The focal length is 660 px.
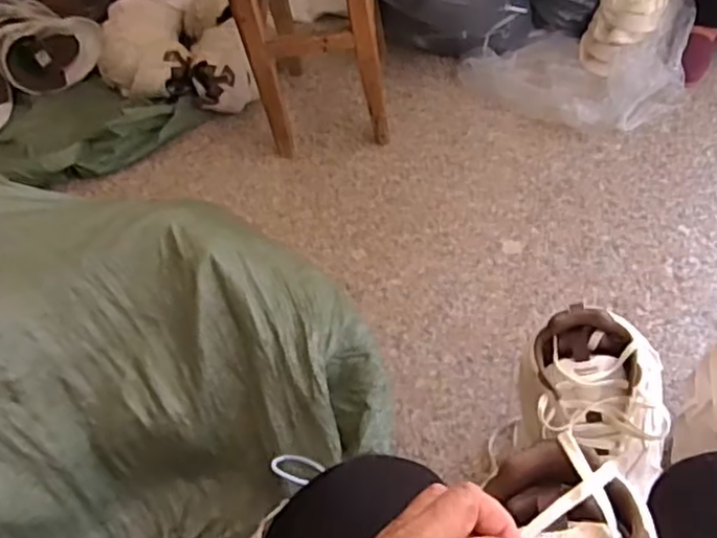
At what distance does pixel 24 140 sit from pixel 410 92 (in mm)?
759

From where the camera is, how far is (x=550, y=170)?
1169 mm

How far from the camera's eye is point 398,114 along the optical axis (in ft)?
4.335

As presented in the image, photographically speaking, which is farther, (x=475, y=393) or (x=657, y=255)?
(x=657, y=255)

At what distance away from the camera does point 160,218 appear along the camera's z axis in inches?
33.48

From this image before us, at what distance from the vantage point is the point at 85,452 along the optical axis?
2.700 ft

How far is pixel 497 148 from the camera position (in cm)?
122.7

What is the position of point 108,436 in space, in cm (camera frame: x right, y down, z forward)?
(-29.4, 19.8, 84.5)

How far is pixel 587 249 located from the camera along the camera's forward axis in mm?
1046

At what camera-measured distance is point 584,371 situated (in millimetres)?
627

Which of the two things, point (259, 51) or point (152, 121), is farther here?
point (152, 121)

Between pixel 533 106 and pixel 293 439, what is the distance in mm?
827

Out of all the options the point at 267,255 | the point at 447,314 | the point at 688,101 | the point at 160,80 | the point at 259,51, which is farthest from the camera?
the point at 160,80

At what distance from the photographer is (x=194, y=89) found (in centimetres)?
136.9

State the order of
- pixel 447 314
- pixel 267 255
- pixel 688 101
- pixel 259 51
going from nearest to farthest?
pixel 267 255 → pixel 447 314 → pixel 259 51 → pixel 688 101

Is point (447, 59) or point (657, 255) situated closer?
point (657, 255)

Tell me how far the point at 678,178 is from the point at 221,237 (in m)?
0.786

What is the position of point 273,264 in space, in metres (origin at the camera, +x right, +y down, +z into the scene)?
(-0.109, -0.007, 0.894)

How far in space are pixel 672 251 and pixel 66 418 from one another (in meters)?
0.877

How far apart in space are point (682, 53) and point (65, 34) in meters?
1.276

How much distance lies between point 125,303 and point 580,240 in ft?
2.251

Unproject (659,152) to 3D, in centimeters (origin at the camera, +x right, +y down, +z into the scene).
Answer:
(55.6, -21.5, 116.1)

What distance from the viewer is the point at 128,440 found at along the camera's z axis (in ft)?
2.778
